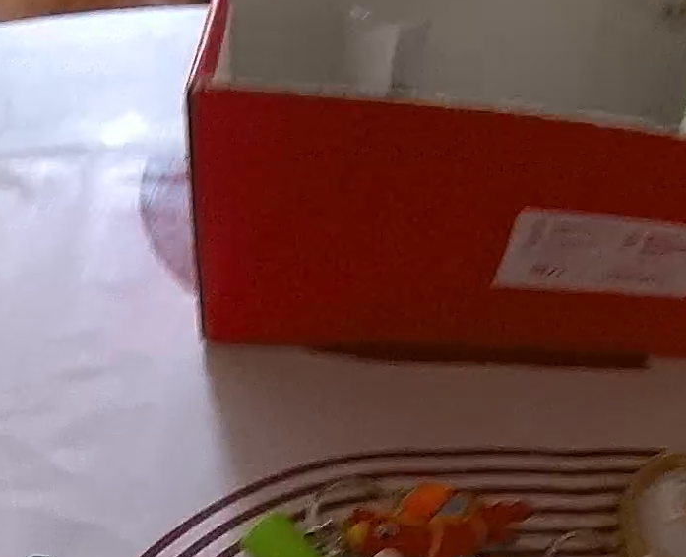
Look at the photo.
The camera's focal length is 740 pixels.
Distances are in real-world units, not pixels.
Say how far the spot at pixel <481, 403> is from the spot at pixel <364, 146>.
10.7 cm
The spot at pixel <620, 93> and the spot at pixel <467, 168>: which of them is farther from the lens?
the spot at pixel <620, 93>
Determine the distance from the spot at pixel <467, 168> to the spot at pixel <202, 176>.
7.7 cm
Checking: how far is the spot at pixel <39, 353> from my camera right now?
25.9 cm
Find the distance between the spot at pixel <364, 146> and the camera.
20.7 cm
